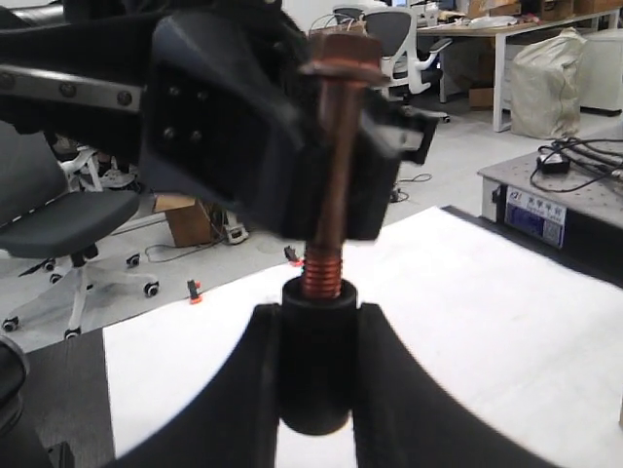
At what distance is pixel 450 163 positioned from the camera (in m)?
3.133

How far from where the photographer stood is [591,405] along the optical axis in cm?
45.0

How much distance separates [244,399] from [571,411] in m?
0.468

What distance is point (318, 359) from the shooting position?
4.17 inches

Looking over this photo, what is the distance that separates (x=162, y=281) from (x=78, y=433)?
186.1 cm

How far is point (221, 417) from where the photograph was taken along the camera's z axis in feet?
0.245

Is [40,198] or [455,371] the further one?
[40,198]

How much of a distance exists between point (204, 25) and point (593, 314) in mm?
585

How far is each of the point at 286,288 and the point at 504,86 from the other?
3852 mm

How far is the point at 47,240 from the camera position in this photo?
1685 millimetres

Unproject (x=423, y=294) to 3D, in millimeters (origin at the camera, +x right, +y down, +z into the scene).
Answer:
(145, 111, 645)

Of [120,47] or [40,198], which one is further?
[40,198]

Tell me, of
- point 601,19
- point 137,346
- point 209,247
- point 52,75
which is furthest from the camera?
point 601,19

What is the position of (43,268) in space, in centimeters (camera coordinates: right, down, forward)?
(-143.1, 29.4, 252.4)

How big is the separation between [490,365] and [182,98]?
0.483 m

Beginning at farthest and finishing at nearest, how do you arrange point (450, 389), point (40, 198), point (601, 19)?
point (601, 19), point (40, 198), point (450, 389)

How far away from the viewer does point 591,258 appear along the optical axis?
69.5cm

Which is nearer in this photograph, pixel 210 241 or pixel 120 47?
pixel 120 47

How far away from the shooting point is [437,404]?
0.078 m

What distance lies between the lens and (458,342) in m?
0.550

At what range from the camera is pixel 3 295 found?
7.607ft

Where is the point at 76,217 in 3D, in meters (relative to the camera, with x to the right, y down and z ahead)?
(-0.921, 0.021, 1.847)

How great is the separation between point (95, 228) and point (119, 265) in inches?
31.67
